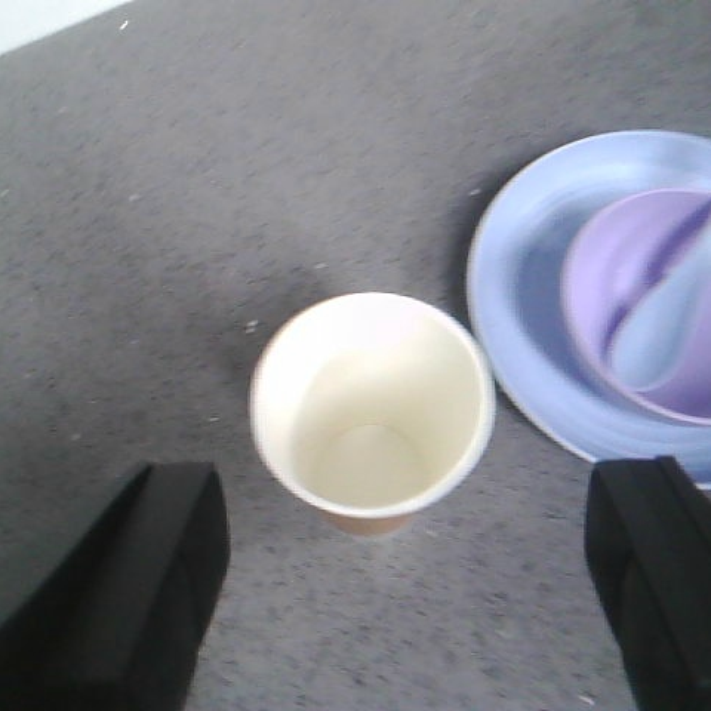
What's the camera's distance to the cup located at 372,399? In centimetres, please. 36.1 cm
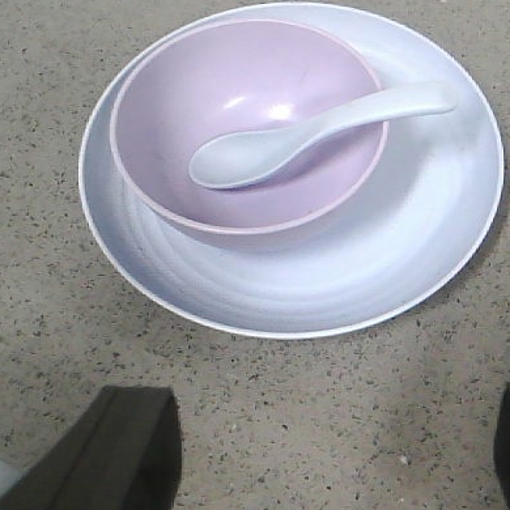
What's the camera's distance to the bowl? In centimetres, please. 36.8 cm
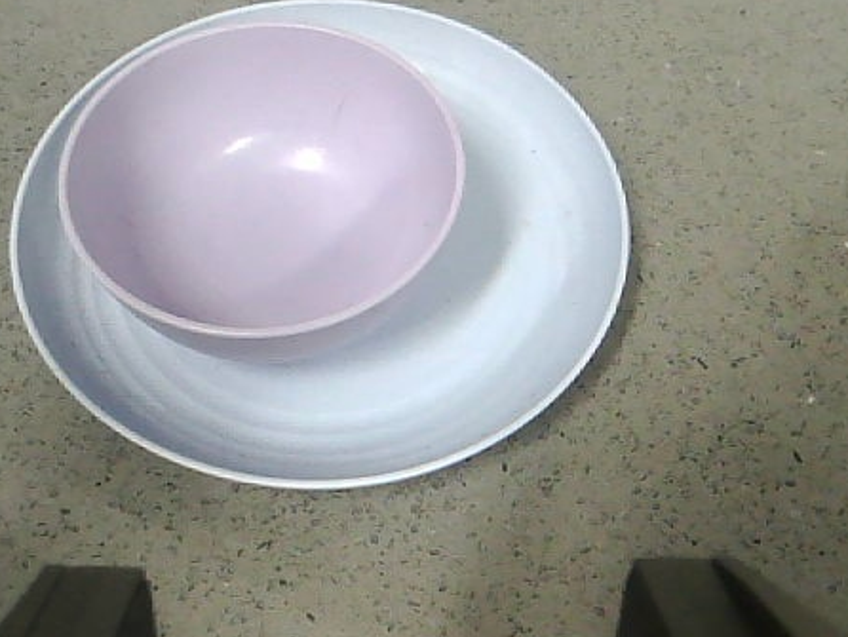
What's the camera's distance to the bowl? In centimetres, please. 37.6 cm
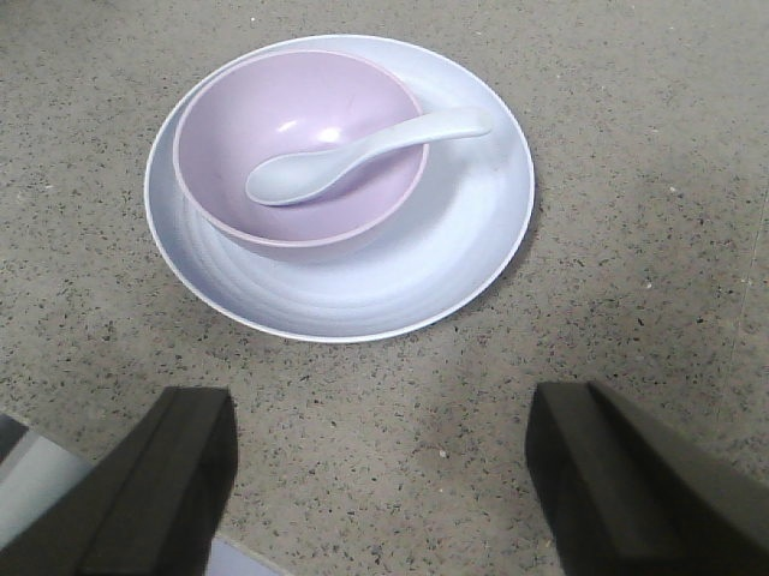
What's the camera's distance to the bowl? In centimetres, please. 36.8 cm
